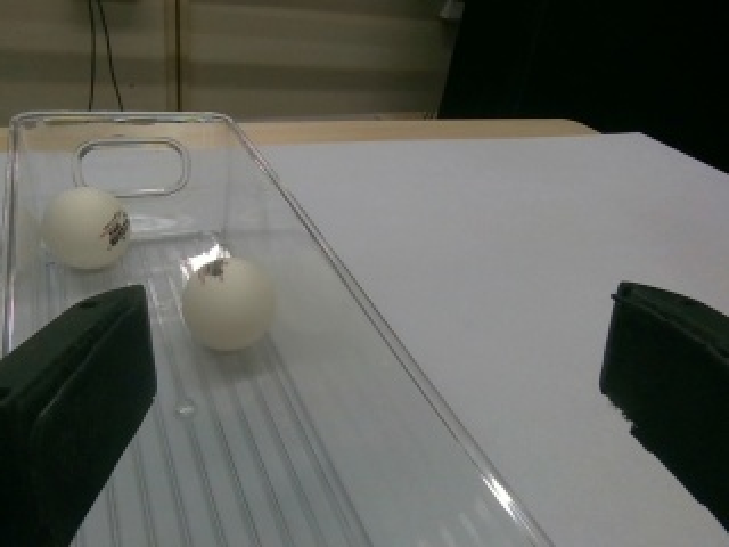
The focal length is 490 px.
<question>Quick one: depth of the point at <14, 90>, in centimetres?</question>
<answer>115.0 centimetres.</answer>
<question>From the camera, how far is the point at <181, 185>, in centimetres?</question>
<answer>26.4 centimetres.</answer>
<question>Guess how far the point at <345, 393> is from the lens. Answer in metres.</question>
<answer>0.212 metres.</answer>
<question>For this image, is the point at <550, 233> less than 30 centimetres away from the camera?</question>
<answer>Nope.</answer>
